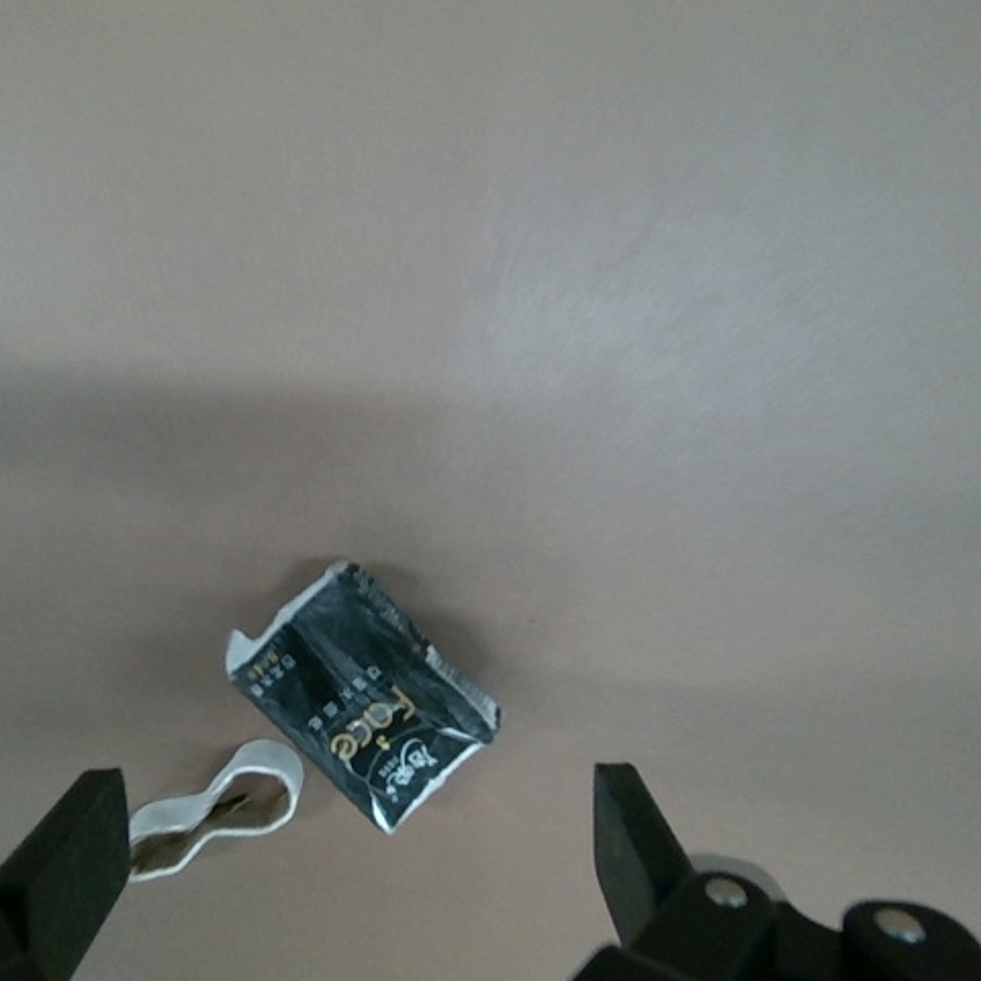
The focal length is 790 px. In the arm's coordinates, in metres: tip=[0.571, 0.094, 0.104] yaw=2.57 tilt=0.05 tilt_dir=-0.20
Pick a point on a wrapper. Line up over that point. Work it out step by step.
Wrapper: pixel (362, 697)
Going straight down, the gripper lands at: (385, 664)
Error right in the image ≈ -0.006 m
Error up in the image ≈ -0.009 m
Image right, in the arm's axes = (cos(yaw), sin(yaw)) = (cos(2.57), sin(2.57)) = (-0.841, 0.541)
Image up, in the arm's axes = (-sin(yaw), cos(yaw)) = (-0.541, -0.841)
Move = error right × image right + error up × image up = -0.006 × (-0.841, 0.541) + (-0.009) × (-0.541, -0.841) = (0.010, 0.004) m
Goal = tip + move = (0.571, 0.094) + (0.010, 0.004) = (0.581, 0.098) m
Length of the move = √(0.010² + 0.004²) = 0.011 m
Lined up to begin with (within 0.02 m)? 0.011 < 0.02, so yes
